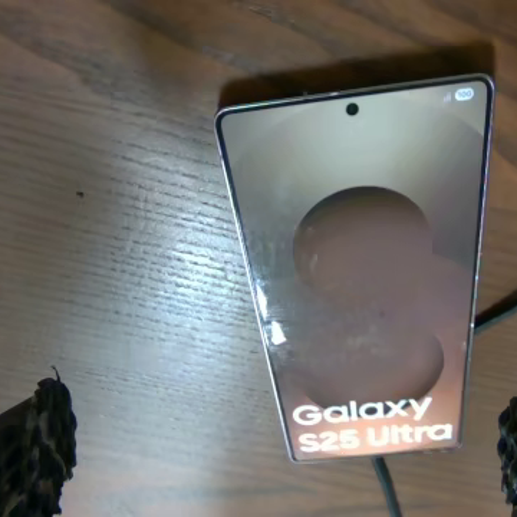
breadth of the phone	8 cm
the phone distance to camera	13 cm
